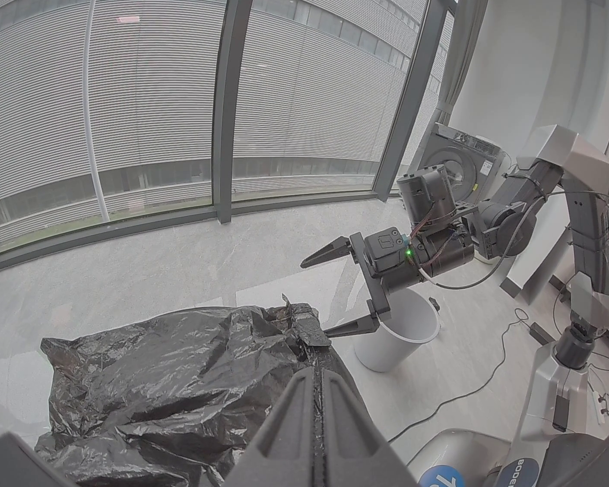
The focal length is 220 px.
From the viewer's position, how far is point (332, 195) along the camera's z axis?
69.85 inches

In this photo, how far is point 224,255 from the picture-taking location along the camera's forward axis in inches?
41.41

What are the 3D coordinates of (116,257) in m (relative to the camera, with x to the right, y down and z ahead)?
(-0.909, 0.055, 0.897)

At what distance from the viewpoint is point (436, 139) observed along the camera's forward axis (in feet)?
5.319

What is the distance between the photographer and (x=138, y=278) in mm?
830

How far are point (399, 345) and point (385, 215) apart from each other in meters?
1.431

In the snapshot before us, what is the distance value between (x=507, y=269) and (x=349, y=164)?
1.623 metres

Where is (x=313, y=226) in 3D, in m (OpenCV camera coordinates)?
(0.056, -0.111, 1.423)

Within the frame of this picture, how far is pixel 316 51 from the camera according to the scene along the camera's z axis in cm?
106.3

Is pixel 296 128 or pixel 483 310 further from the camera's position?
pixel 296 128

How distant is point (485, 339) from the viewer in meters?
0.835

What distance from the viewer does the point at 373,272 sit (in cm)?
26.8

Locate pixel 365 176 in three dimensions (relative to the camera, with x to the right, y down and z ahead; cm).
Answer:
(54.8, -61.2, 196.0)

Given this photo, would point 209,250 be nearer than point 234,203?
Yes

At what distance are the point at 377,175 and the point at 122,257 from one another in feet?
6.782

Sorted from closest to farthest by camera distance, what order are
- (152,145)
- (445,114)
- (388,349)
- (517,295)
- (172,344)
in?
(172,344), (388,349), (152,145), (517,295), (445,114)

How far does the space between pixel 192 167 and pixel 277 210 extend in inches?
24.06

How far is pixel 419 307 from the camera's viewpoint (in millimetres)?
672

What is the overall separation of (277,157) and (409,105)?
123.7cm

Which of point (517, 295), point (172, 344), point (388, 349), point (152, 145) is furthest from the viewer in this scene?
point (517, 295)

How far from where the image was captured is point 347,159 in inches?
67.53

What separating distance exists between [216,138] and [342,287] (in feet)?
3.193

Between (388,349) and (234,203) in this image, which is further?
(234,203)
